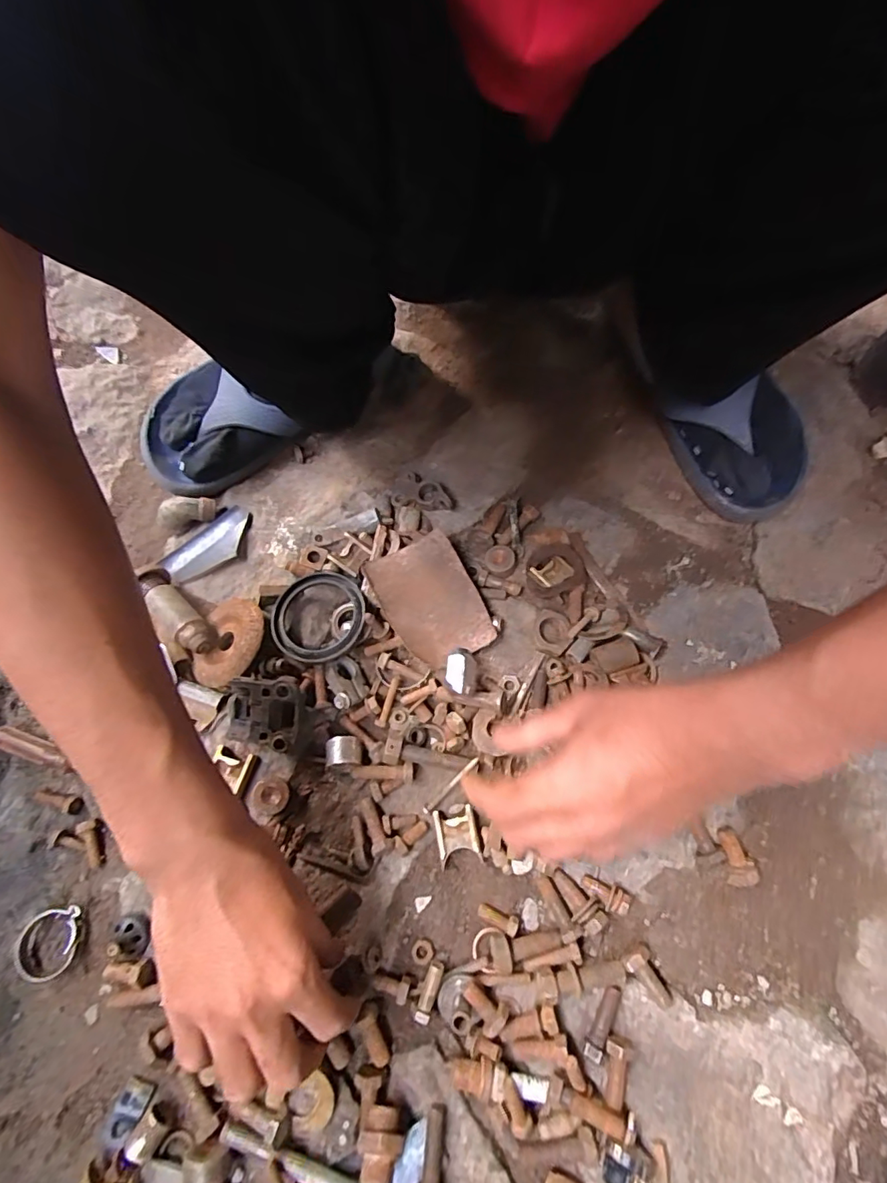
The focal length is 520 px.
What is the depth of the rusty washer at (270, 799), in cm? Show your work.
Endpoints: (251, 797), (290, 797)
Physical span ≈ 2.7 cm
Span in the image = 290 - 251 = 39 px
Depth = focal length · physical span / span in the image = 520 · 2.7 / 39 = 36.0 cm
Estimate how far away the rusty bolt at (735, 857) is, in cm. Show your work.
Endpoints: (729, 826), (745, 887)
Physical span ≈ 4.1 cm
Span in the image = √((745 - 729)² + (887 - 826)²) = 63 px
Depth = focal length · physical span / span in the image = 520 · 4.1 / 63 = 33.8 cm
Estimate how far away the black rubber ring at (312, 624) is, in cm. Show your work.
Endpoints: (270, 618), (366, 618)
Physical span ≈ 7.5 cm
Span in the image = 366 - 270 = 96 px
Depth = focal length · physical span / span in the image = 520 · 7.5 / 96 = 40.6 cm
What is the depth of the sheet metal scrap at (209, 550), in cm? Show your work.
Endpoints: (170, 578), (251, 515)
Physical span ≈ 8.9 cm
Span in the image = √((251 - 170)² + (578 - 515)²) = 103 px
Depth = focal length · physical span / span in the image = 520 · 8.9 / 103 = 44.9 cm
